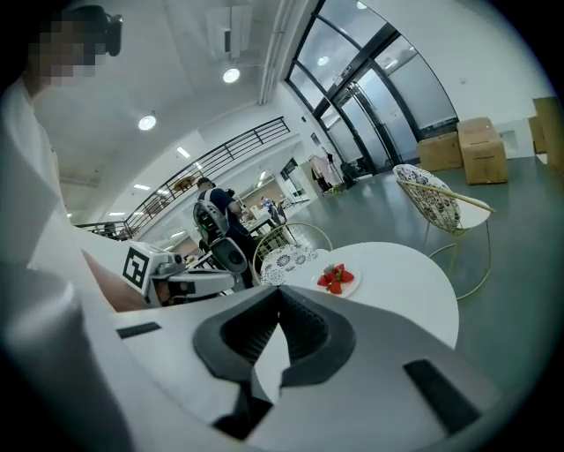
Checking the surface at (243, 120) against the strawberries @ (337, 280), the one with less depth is the strawberries @ (337, 280).
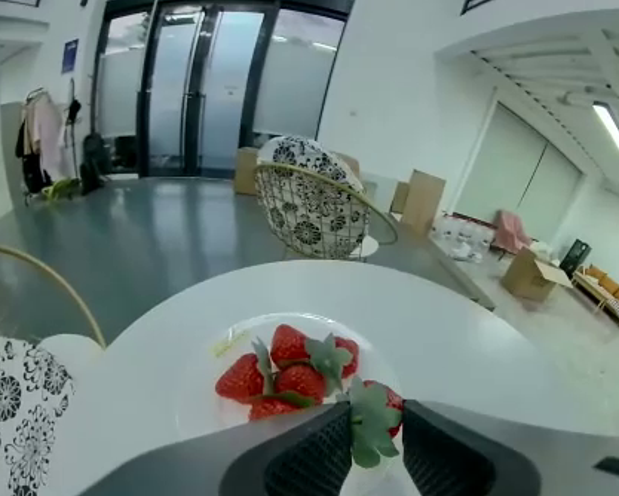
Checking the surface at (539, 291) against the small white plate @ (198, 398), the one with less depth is the small white plate @ (198, 398).
